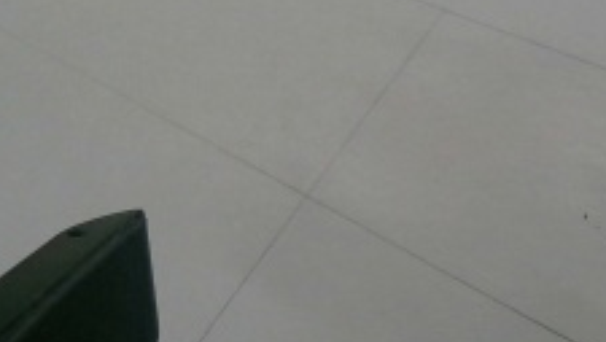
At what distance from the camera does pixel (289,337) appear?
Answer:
~18.1 cm.
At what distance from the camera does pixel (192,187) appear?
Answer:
~21.8 cm.
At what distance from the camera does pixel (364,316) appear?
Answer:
~17.8 cm.
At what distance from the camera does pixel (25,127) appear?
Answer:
~25.3 cm.
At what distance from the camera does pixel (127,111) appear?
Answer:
~24.4 cm.
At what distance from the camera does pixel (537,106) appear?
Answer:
~19.7 cm.
